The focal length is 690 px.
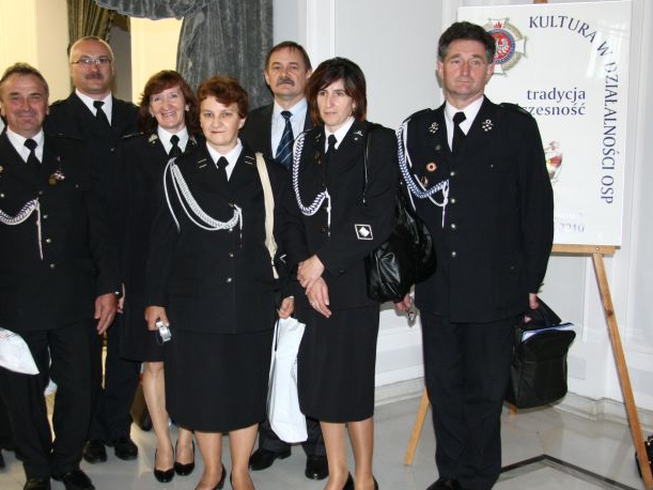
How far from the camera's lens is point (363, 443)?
2554 millimetres

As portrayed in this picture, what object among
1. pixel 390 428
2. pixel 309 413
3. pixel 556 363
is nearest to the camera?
pixel 309 413

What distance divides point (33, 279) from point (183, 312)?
615mm

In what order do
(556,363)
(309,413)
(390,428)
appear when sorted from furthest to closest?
(390,428), (556,363), (309,413)

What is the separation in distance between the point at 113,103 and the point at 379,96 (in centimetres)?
151

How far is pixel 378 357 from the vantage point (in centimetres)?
409

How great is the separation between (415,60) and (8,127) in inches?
91.9

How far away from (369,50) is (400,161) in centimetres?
133

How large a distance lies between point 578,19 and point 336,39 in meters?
1.22

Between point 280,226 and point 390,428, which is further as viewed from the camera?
point 390,428

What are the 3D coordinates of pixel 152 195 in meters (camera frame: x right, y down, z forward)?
(-0.74, -0.21, 2.90)

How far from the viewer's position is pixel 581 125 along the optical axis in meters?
3.22

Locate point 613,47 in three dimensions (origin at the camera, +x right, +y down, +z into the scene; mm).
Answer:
(1292, -888, 3151)

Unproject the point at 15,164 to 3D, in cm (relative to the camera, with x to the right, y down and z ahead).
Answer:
(-122, -32, 265)

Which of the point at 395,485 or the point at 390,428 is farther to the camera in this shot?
the point at 390,428

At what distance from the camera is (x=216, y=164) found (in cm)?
261

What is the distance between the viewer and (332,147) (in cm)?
253

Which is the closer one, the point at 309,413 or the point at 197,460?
the point at 309,413

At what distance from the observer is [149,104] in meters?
2.89

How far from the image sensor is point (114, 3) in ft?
11.3

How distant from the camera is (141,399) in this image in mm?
3722

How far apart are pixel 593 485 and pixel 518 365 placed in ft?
2.09

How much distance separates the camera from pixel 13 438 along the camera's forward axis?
2917mm
